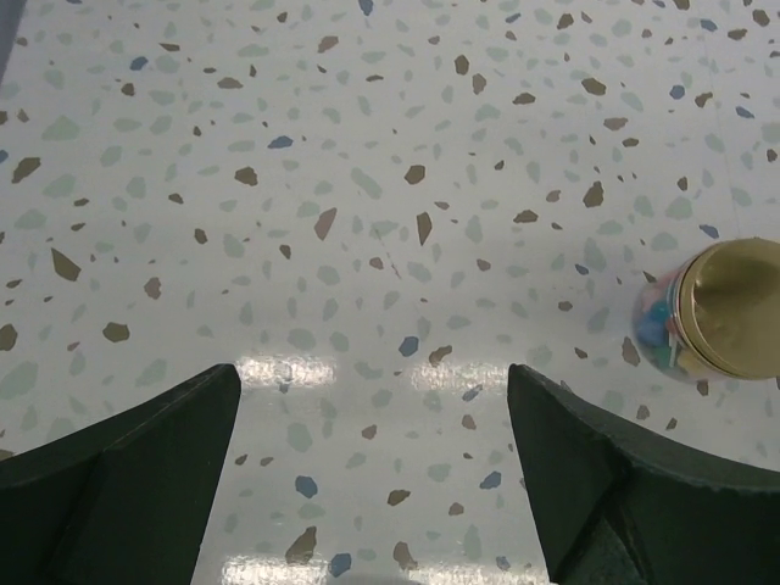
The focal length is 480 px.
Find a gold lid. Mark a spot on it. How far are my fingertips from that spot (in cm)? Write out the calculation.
Where the fingertips would meet: at (371, 375), depth ≈ 14.8 cm
Gold lid: at (729, 287), depth ≈ 28.3 cm
Forward = object depth − fingertip depth = 28.3 − 14.8 = 13.5 cm
Right of the fingertips ≈ 20.8 cm
Down from the fingertips ≈ -3.0 cm
Straight-line distance = √(forward² + right² + down²) = √(13.5² + 20.8² + (-3.0)²) = 25.0 cm
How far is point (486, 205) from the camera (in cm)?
36.4
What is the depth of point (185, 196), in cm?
36.1
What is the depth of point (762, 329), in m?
0.27
